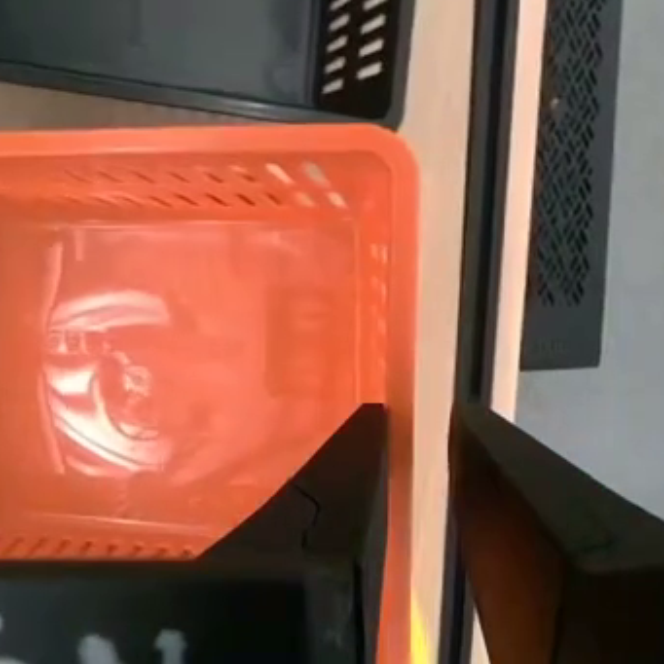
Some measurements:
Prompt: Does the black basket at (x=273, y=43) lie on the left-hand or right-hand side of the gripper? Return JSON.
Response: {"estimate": "left"}

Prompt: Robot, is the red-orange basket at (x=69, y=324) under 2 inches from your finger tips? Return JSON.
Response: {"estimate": false}

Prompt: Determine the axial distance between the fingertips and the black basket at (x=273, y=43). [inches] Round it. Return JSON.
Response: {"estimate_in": 6}

